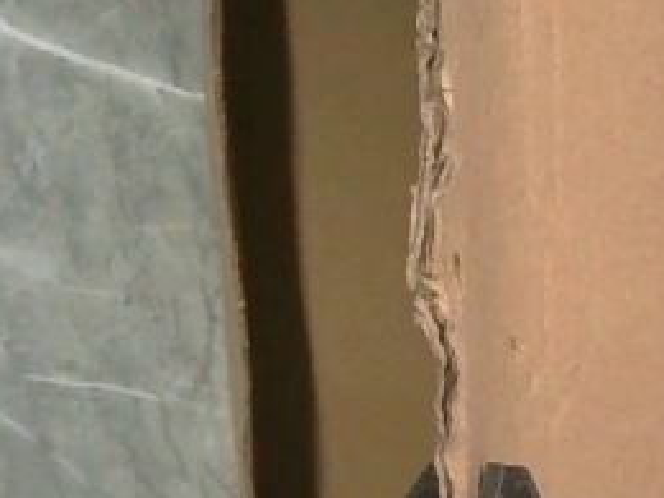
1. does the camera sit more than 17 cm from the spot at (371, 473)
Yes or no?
Yes
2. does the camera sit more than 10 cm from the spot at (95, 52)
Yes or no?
Yes
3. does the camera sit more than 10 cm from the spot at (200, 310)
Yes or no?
Yes
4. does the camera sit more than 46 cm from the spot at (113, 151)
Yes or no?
No
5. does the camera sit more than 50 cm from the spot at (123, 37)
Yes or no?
No
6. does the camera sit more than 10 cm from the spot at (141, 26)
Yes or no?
Yes
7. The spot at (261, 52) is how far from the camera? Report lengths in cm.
29.5 cm
